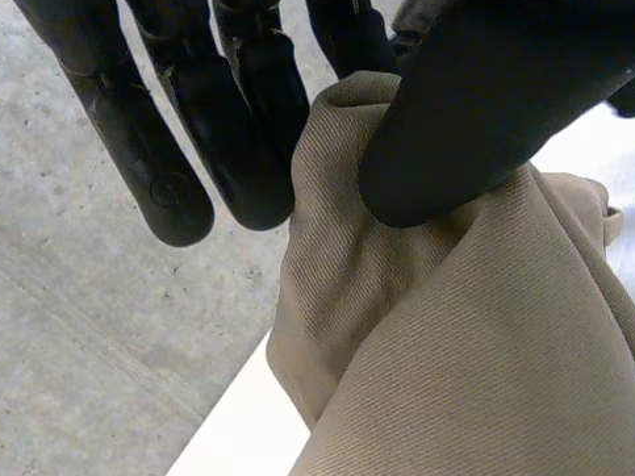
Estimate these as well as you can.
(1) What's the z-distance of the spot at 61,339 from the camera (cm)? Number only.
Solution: 64.8
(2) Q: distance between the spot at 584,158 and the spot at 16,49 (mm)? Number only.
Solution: 713
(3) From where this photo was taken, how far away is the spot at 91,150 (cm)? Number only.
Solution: 71.5
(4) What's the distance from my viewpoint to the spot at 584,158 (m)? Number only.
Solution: 0.470
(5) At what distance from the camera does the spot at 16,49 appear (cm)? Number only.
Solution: 69.0
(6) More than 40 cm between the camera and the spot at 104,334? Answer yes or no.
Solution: yes
